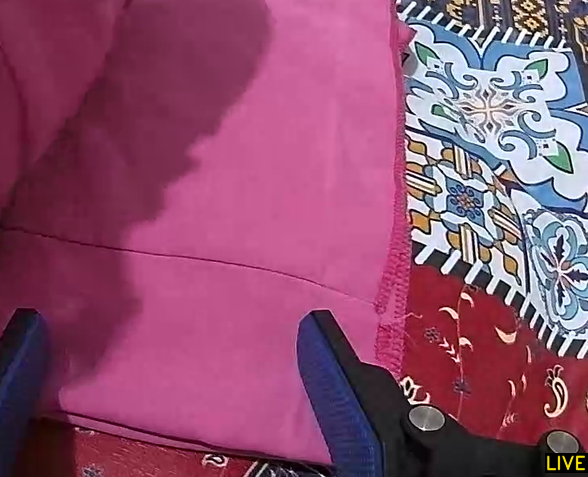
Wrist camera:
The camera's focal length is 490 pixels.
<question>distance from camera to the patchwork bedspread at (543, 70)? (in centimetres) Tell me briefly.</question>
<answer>26.3 centimetres or so.</answer>
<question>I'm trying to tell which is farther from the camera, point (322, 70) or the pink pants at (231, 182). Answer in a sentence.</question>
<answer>Point (322, 70) is deeper.</answer>
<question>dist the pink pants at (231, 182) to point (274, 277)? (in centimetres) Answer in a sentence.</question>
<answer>I'd say 3.2 centimetres.</answer>
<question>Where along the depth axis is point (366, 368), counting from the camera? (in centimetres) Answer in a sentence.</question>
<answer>I'd say 9.7 centimetres.</answer>
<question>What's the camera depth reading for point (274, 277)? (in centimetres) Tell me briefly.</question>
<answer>Depth: 13.2 centimetres.</answer>
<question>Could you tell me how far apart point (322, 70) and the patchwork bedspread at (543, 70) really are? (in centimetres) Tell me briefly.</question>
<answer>Looks like 16.8 centimetres.</answer>
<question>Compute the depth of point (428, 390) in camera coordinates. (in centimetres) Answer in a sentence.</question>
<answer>I'd say 13.1 centimetres.</answer>
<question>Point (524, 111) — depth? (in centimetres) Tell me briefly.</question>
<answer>Somewhere near 24.8 centimetres.</answer>
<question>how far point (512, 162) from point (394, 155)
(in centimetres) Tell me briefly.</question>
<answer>roughly 9.9 centimetres</answer>
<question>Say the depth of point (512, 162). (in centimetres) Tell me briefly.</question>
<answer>Looks like 23.7 centimetres.</answer>
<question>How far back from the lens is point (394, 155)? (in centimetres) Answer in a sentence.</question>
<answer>It's about 17.5 centimetres away.</answer>
